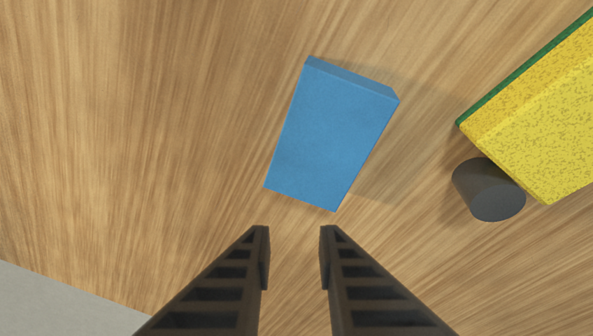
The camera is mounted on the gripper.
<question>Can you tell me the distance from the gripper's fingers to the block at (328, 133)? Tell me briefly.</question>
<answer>The block at (328, 133) is 6.7 cm away.</answer>
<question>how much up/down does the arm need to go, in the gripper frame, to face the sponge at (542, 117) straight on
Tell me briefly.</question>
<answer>Looks like 3.1 cm up.</answer>
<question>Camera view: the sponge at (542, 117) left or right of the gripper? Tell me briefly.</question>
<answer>Right, no doubt.</answer>
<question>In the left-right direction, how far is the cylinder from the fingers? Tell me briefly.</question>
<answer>Looks like 10.8 cm to the right.</answer>
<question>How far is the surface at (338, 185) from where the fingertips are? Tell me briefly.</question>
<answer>About 7.0 cm.</answer>
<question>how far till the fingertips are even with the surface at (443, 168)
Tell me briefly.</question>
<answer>7.8 cm along the approach axis.</answer>
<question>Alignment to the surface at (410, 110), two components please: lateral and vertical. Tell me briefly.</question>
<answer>I'd say 7.0 cm to the right and 2.1 cm up.</answer>
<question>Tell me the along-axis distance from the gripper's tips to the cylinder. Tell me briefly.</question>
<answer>4.7 cm in the pointing direction.</answer>
